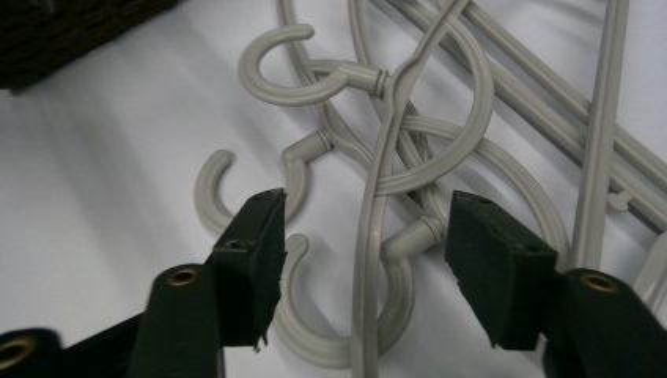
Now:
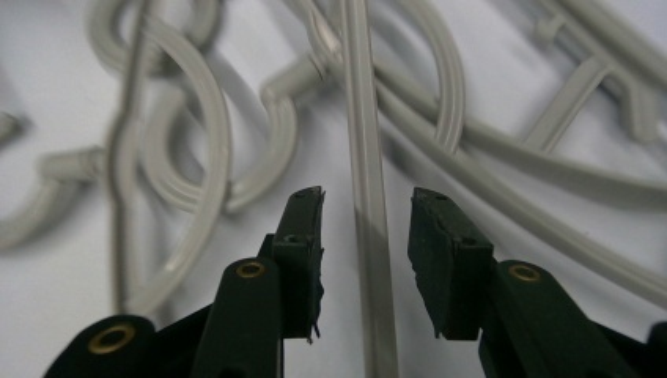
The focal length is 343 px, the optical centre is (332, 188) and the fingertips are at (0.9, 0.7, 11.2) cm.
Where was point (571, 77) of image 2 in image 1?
[655, 244]
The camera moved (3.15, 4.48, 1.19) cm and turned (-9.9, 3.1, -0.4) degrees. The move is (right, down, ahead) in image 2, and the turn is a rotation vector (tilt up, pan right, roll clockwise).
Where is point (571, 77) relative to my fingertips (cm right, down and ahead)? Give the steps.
Same point in image 1: (655, 244)
Lens distortion: small
Without the rotation = (655, 244) rotated by (9.9, -3.1, 0.4) degrees = (618, 185)
Shift in y = 185 − 77 = 108 px
Pixels from centre = 185 − 188 = -3 px
Depth = (focal length × move down − pixels from centre × move ahead) / shift = (343 × 4.48 − (-3) × 1.19) / 108 = (1536.64 − (-3.57)) / 108 = 1540.21 / 108 = 14.3 cm
Right of the camera ≈ 10.1 cm
Down from the camera ≈ -4.7 cm
From the fingertips = (right, down, depth) − fingertips = (10.1, -4.7, 14.3) − (0.9, 0.7, 11.2) = (9.2, -5.4, 3.1) cm
Between the fingers? no
